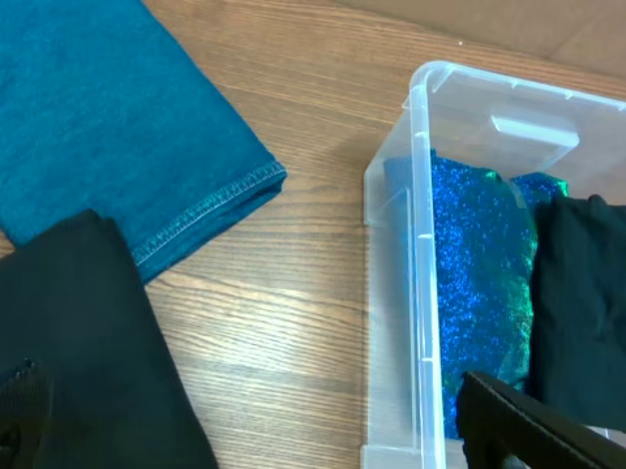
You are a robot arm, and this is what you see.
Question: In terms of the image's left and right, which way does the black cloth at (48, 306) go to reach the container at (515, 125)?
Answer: right

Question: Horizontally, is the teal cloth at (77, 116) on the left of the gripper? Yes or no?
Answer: yes

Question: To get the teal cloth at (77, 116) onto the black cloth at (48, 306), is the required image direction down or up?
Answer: down

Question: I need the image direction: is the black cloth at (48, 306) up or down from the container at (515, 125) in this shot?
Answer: down

